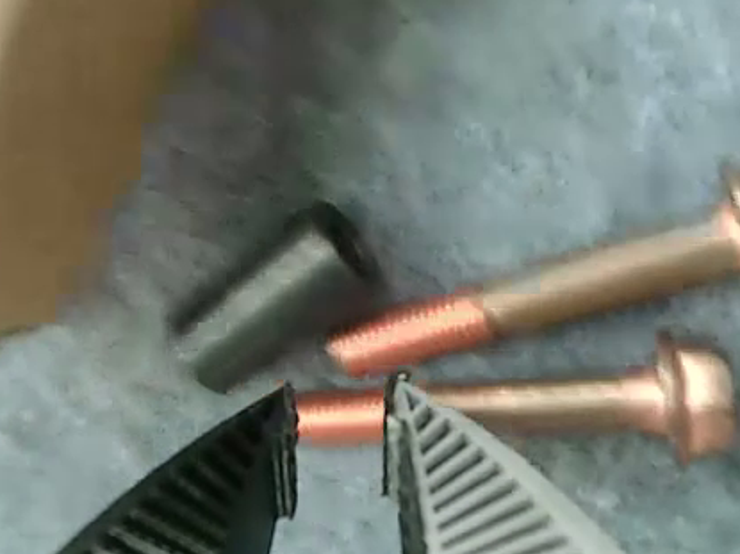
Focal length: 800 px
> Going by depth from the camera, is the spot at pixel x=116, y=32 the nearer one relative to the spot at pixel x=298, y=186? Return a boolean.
true
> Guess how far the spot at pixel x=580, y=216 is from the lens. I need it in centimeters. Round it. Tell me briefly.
The spot at pixel x=580, y=216 is at a depth of 13cm.
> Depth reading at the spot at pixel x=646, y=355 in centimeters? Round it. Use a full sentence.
The spot at pixel x=646, y=355 appears at a camera distance of 13cm.
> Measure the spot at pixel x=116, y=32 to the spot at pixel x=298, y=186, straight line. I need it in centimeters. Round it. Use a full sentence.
The direct distance between the spot at pixel x=116, y=32 and the spot at pixel x=298, y=186 works out to 4cm.
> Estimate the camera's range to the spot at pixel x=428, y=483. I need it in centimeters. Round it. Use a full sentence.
The distance between the lens and the spot at pixel x=428, y=483 is 10cm.
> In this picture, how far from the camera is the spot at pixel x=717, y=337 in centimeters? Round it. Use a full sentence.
From the lens, the spot at pixel x=717, y=337 is about 13cm away.
